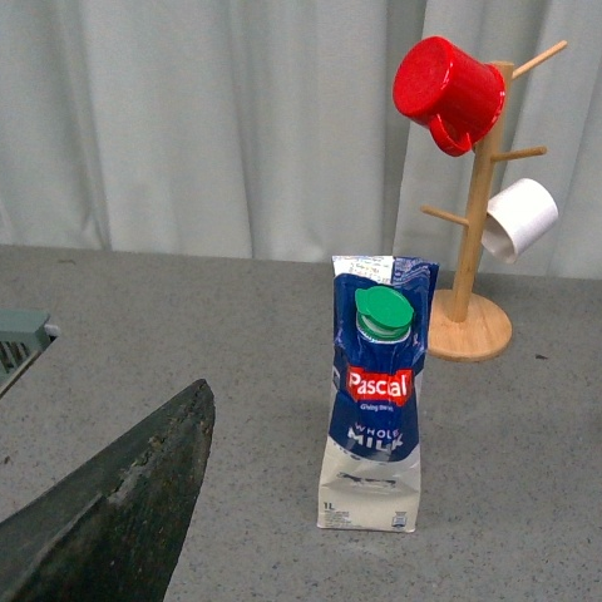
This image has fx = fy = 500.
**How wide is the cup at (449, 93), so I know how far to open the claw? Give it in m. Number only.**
0.092

